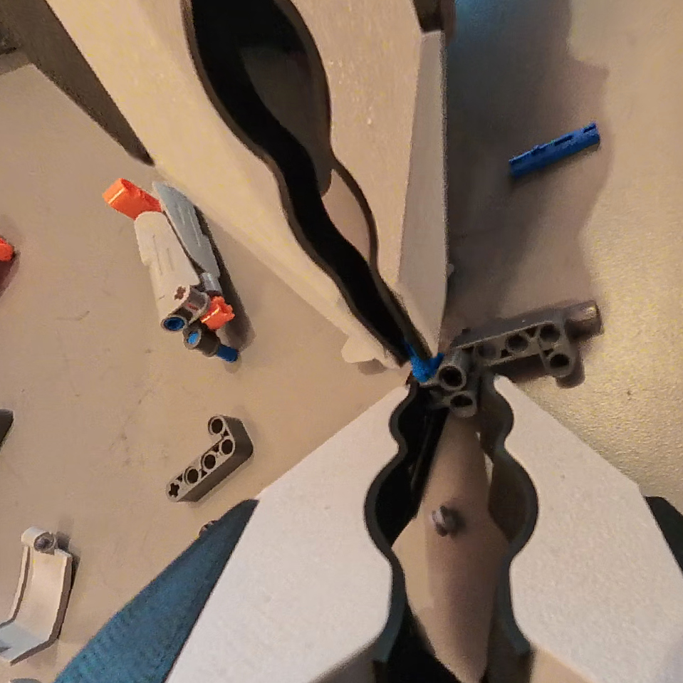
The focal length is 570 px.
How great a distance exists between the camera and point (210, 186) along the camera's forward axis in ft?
0.419

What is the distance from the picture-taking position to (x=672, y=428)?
0.398 feet

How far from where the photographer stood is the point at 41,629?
8.55 inches

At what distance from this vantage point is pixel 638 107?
0.148 metres

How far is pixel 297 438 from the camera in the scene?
181mm

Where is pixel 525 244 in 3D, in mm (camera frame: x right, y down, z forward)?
(51, -25, 155)

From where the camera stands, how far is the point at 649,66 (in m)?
0.150

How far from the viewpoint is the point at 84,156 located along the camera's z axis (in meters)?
0.273

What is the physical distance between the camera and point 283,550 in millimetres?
83

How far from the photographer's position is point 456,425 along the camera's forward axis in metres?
0.153
